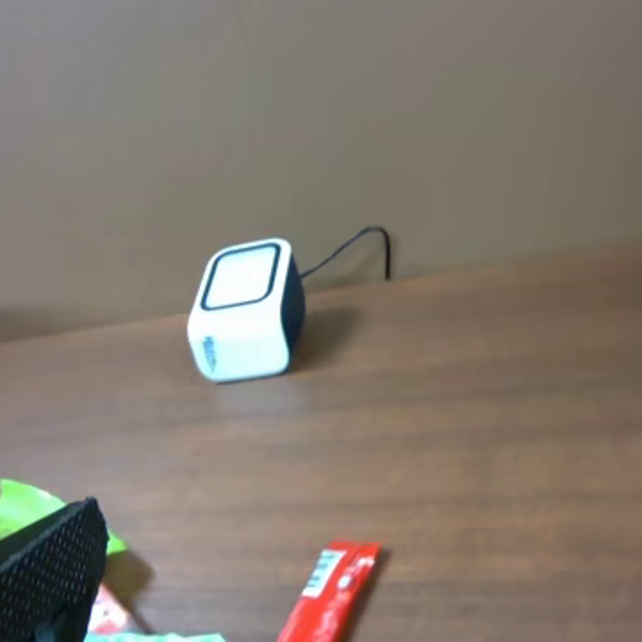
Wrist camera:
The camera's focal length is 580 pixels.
To swap the white barcode scanner and the red packet near (355,571), which way should someone at the camera slide the red packet near (355,571), right or left?

left

If a background remover erased everything farther away than the nearer of the red packet near (355,571) and the white barcode scanner, would the red packet near (355,571) survive?

yes

Suppose the white barcode scanner is pushed on its left side, camera view. Does it slide toward the red packet near (355,571)?

yes

